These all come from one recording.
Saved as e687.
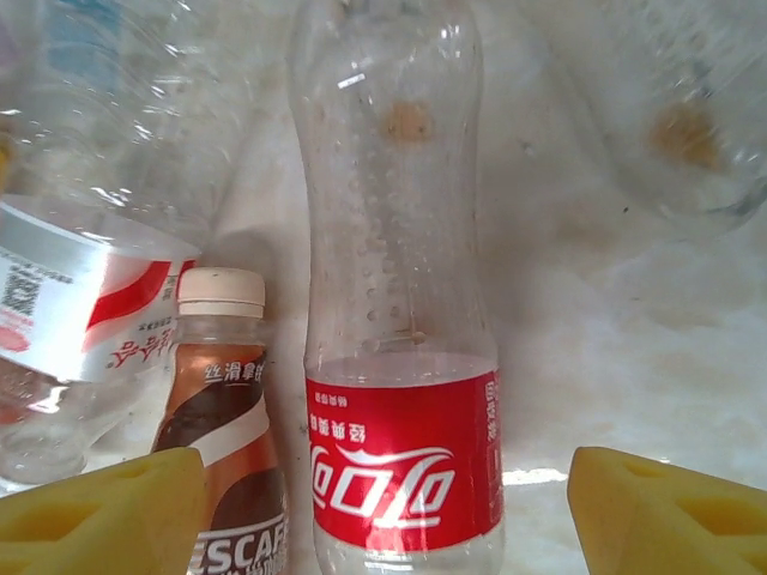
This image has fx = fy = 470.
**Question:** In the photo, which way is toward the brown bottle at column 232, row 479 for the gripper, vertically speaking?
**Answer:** down

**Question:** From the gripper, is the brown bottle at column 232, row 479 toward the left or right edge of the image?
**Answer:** left

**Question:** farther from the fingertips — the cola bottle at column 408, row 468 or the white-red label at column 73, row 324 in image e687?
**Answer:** the white-red label

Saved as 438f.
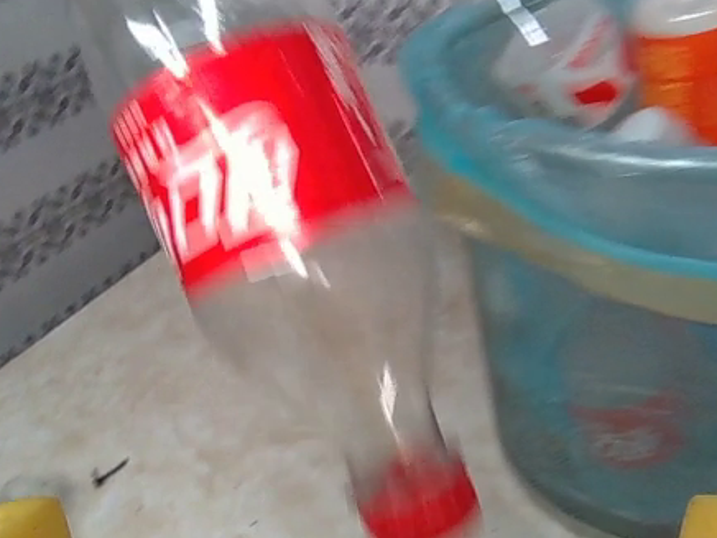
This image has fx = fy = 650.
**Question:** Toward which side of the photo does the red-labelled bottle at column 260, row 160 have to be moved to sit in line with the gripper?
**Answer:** right

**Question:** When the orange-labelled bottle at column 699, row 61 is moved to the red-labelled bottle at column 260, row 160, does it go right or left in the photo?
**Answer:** left

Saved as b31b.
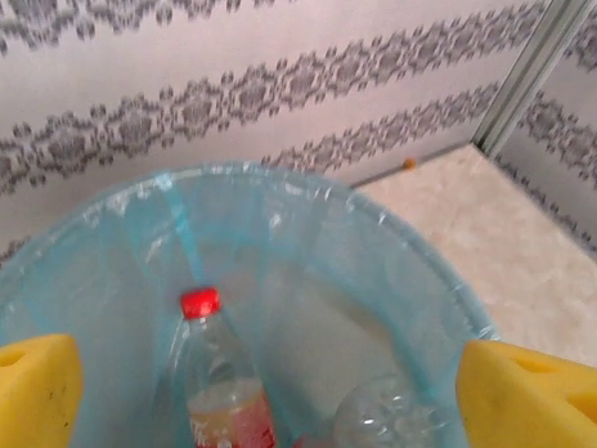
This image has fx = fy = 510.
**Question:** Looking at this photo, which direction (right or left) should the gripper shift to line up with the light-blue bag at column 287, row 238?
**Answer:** right

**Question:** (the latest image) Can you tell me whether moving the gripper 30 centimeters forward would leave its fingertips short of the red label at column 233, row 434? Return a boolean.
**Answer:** false

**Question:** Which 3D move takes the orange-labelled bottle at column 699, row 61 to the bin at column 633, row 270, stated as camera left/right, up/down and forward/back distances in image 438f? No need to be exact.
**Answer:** left 5 centimeters / down 10 centimeters / back 5 centimeters

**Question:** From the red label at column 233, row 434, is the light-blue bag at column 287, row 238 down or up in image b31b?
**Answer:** up

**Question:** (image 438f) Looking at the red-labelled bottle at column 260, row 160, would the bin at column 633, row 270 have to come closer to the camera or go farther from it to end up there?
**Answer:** closer

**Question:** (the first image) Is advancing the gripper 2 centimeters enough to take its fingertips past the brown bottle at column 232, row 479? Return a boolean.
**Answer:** false

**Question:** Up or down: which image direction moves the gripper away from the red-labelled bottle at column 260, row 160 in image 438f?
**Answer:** down

